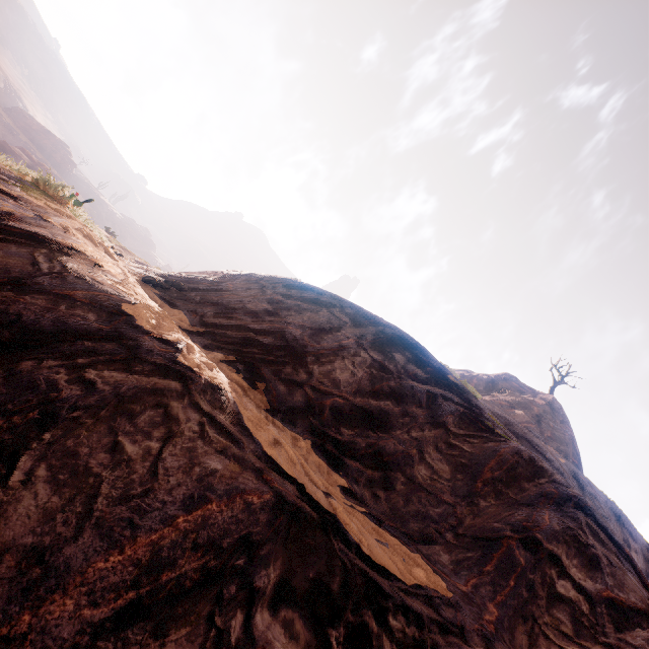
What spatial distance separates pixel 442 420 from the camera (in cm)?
432

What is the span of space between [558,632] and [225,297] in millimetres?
5247

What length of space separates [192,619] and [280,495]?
0.59m

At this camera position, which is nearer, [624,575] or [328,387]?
[624,575]

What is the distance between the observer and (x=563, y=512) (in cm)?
313

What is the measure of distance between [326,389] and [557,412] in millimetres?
26524

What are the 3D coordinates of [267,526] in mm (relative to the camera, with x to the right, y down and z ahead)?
(-272, 961, 1541)

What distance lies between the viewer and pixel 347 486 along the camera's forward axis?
113 inches

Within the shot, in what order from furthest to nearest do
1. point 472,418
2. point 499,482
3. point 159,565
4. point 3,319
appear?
point 472,418 > point 499,482 > point 3,319 > point 159,565

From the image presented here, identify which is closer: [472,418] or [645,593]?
[645,593]

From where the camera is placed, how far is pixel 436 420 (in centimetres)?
429

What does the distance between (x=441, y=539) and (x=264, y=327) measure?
343 cm

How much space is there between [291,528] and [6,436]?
1.31 metres

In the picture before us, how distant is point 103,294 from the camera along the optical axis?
222 cm

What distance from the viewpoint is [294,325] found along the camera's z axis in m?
5.26

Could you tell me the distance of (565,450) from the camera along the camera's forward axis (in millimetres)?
21422

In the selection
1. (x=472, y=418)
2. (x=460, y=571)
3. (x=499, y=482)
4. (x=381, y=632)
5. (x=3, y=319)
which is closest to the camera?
(x=381, y=632)

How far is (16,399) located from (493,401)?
25.2 m

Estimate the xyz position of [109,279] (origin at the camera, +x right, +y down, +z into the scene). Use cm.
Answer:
(-168, -35, 253)

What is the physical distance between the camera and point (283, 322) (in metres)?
5.23

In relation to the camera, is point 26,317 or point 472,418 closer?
point 26,317

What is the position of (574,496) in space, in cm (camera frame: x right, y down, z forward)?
(266, 183, 345)

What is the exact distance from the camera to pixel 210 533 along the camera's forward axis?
1412mm
